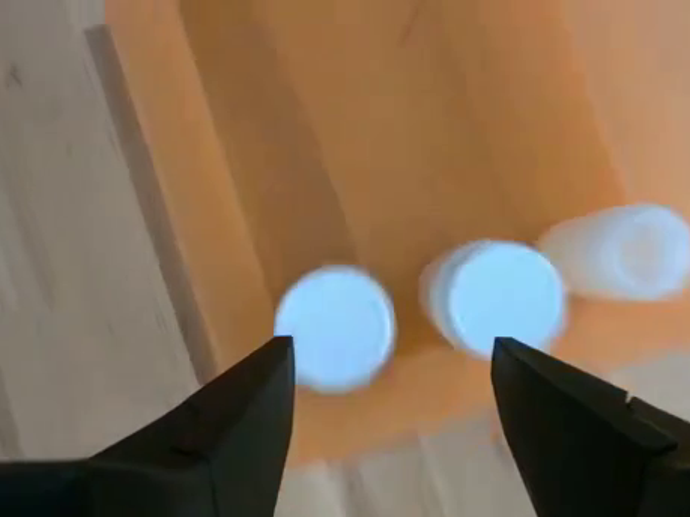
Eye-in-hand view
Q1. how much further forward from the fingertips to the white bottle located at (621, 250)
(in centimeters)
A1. roughly 4.8 centimeters

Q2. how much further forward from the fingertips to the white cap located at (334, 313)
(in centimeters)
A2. roughly 3.3 centimeters

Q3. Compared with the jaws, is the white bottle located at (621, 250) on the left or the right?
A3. right

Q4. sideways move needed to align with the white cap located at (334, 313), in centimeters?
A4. left by 1.6 centimeters

